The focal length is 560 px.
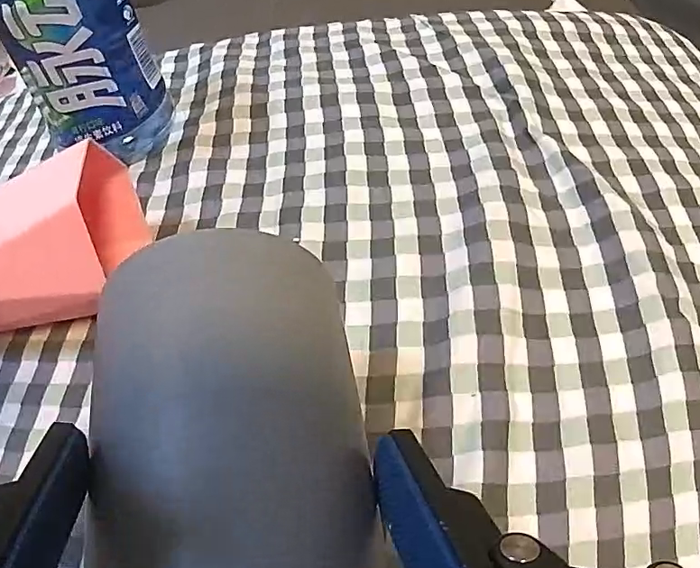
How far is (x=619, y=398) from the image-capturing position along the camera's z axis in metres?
0.170

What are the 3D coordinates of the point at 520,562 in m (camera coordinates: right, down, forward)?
(0.027, 0.040, 0.073)

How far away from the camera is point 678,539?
137mm

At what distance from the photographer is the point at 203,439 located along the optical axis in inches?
3.80

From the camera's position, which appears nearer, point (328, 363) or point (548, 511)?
point (328, 363)

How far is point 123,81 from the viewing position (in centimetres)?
23.9

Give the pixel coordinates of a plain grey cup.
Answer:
(223, 460)

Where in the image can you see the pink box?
(30, 252)

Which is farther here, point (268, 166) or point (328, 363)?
point (268, 166)

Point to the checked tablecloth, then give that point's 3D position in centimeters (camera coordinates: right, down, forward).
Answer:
(548, 245), at (8.0, -1.5, 21.2)

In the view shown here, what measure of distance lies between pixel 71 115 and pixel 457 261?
0.629 feet

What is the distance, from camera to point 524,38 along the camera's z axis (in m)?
0.305

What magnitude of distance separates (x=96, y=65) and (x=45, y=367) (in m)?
0.140

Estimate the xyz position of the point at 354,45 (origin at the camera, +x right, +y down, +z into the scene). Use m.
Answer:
(0.008, -0.143, 0.315)

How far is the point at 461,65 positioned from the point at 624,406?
20.4 cm

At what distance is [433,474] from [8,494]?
7.4 centimetres

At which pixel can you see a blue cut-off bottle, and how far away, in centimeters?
[83,50], 21.6 centimeters

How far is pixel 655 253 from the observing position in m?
0.195

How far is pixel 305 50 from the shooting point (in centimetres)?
31.6

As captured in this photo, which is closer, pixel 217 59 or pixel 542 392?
pixel 542 392

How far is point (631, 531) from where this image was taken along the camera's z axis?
142 mm
